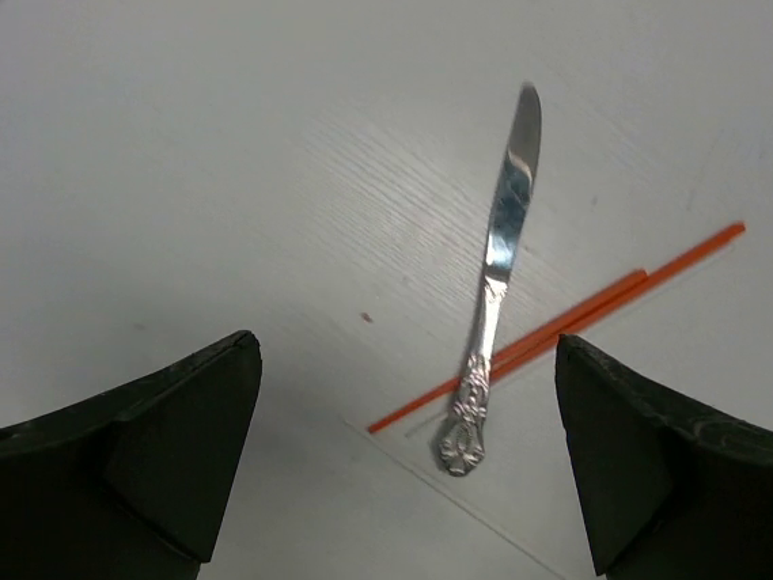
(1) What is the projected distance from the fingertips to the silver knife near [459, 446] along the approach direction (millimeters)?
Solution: ~41mm
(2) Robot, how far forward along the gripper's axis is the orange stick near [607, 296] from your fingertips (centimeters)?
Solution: ~11.8cm
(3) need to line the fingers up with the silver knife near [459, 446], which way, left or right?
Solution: right
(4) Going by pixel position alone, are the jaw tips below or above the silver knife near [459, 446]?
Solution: above
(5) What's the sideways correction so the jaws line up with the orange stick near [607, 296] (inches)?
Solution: right by 4.6in
